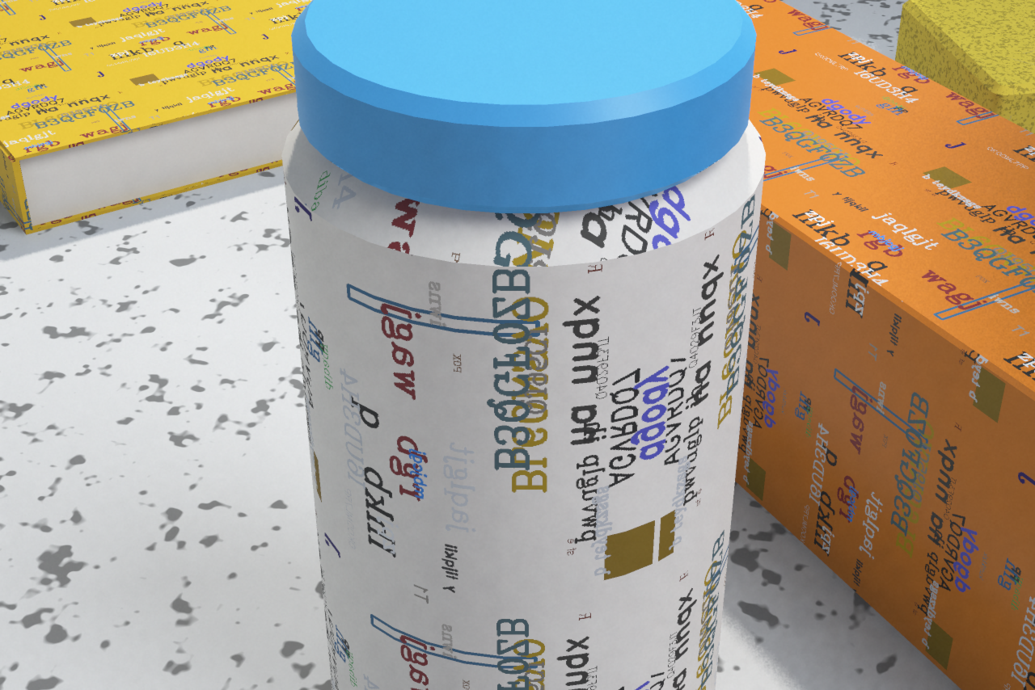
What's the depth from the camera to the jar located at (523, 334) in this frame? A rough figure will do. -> approx. 203 mm
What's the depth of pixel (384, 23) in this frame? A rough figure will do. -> approx. 213 mm
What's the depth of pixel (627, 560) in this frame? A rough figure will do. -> approx. 229 mm
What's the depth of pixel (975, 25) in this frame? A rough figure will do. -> approx. 460 mm
